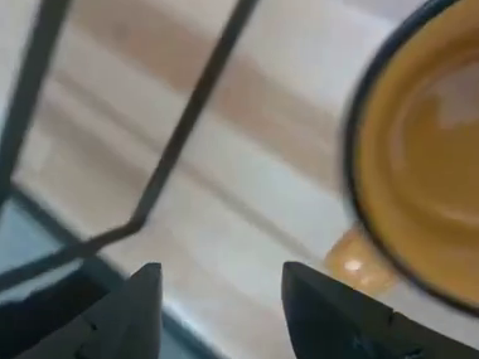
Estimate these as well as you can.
lateral offset of the yellow mug at pixel (465, 121) from the gripper fingers? Roughly is fine.
right by 129 millimetres

Along the approach vector, what's the offset from the TCP to the yellow mug at pixel (465, 121)? Roughly is fine.
about 106 millimetres

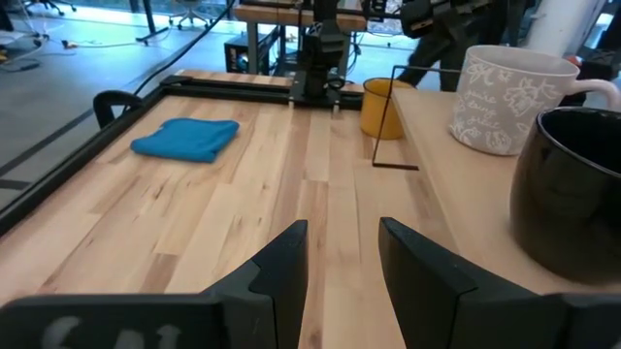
lateral offset of the mug at pixel (566, 189) from the gripper fingers? Roughly is fine.
right by 140 millimetres

Along the approach vector, what's the offset from the TCP to the mug at pixel (566, 189)? Roughly is fine.
about 76 millimetres

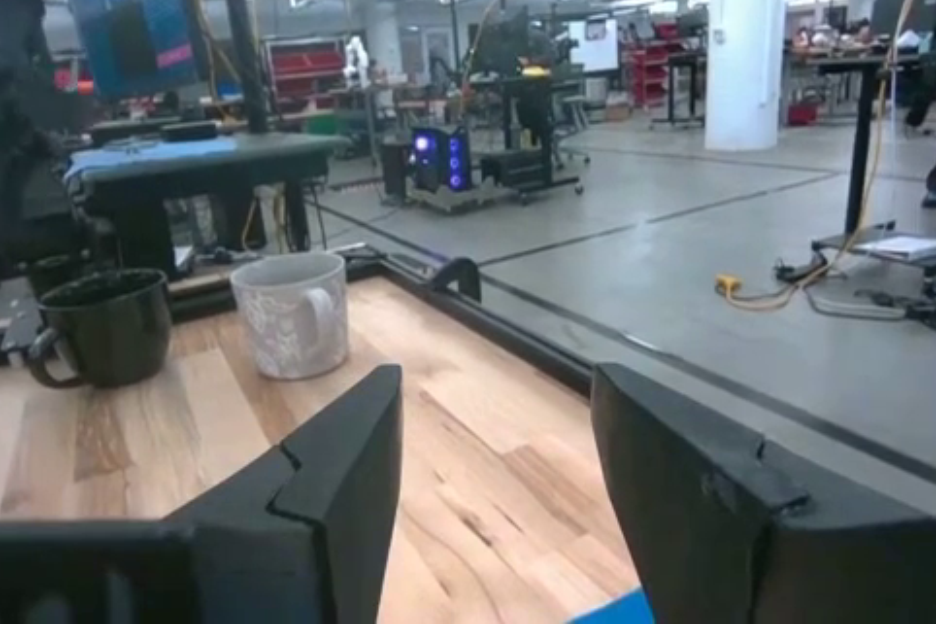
lateral offset of the mug at pixel (290, 290) from the gripper fingers? Roughly is fine.
left by 135 millimetres

Along the approach vector, what's the offset from the TCP to the mug at pixel (290, 290)? Roughly is fine.
about 396 millimetres

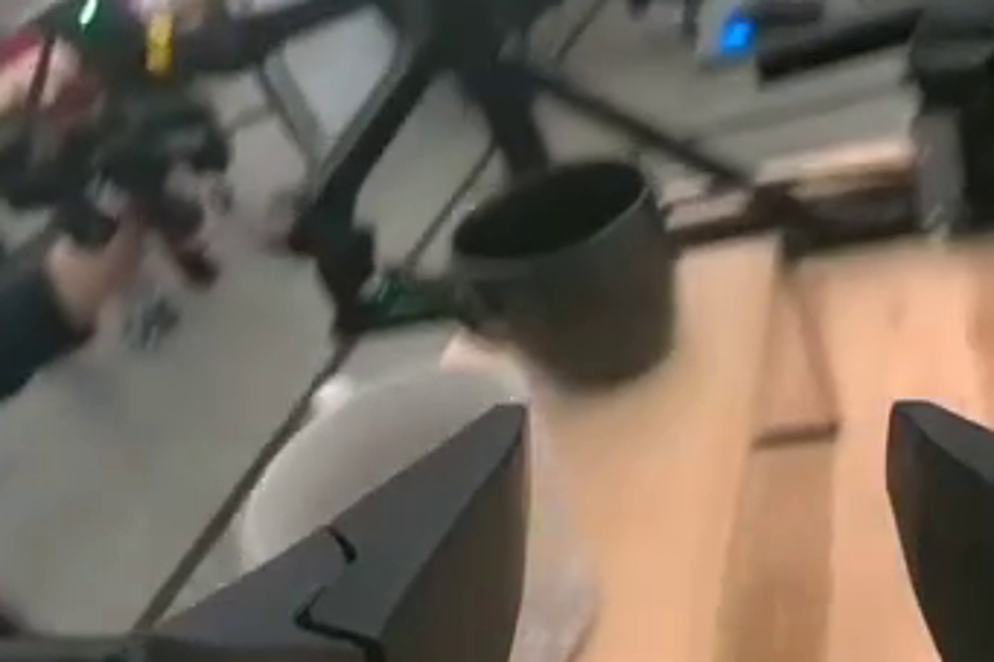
lateral offset of the mug at pixel (572, 208) from the gripper fingers? Roughly is fine.
left by 35 millimetres

Along the approach vector, what's the offset from the TCP to the mug at pixel (572, 208)? Roughly is fine.
about 387 millimetres

